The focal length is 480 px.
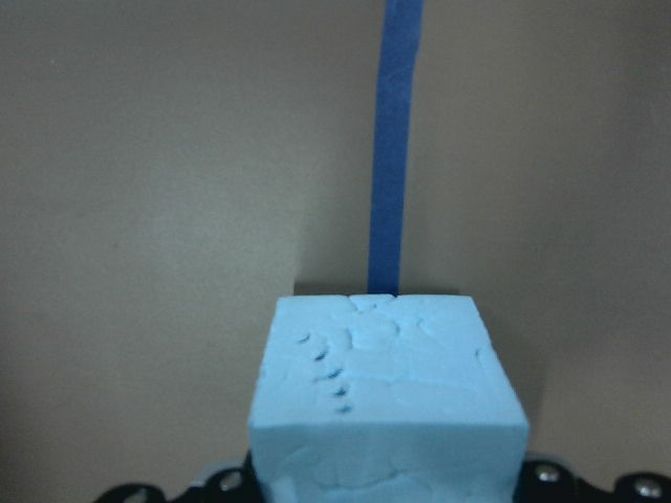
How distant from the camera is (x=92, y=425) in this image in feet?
0.602

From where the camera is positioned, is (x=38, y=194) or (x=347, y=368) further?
(x=38, y=194)

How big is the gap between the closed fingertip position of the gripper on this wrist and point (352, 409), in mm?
66

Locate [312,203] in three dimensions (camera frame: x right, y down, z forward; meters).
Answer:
(-0.009, -0.014, 0.148)

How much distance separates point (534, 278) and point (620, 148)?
44 millimetres

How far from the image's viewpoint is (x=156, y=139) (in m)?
0.147

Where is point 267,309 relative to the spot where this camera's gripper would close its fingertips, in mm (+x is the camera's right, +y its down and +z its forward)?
(-35, -40, 2)

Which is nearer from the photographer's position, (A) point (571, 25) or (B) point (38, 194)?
(A) point (571, 25)

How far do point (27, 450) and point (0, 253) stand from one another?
3.28 inches

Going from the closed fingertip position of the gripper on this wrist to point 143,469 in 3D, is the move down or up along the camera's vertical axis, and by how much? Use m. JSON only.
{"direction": "down", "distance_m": 0.026}

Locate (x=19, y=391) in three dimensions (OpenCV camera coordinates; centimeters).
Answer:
(-12.1, 5.4, 18.1)

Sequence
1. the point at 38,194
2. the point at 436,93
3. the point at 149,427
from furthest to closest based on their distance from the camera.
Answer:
the point at 149,427, the point at 38,194, the point at 436,93

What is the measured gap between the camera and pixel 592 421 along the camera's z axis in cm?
16.4

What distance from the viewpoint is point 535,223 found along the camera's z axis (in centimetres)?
14.4

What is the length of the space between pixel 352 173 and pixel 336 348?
53 millimetres

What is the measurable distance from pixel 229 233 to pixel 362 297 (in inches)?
1.84

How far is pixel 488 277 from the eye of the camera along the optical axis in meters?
0.151

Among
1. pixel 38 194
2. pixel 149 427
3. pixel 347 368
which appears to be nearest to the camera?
pixel 347 368

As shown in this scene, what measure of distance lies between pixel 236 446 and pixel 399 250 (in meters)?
0.074

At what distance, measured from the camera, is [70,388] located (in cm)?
17.9

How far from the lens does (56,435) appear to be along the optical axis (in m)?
0.187

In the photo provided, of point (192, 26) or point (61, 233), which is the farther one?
point (61, 233)

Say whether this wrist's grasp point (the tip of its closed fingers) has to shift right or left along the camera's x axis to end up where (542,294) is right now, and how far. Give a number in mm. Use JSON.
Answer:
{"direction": "right", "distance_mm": 52}

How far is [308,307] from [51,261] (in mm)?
91

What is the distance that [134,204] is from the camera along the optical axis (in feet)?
0.505

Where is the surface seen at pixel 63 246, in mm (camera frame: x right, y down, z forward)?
(-93, 0, 161)

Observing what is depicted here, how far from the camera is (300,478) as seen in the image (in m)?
0.104
